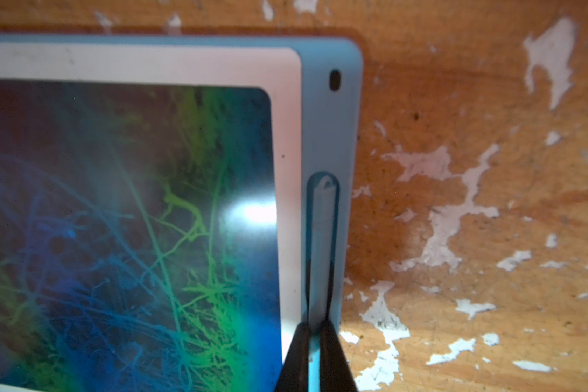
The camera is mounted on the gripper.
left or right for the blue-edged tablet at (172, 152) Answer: left
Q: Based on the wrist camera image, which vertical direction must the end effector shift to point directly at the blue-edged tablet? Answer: up
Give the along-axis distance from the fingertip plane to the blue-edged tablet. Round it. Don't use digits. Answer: one centimetre
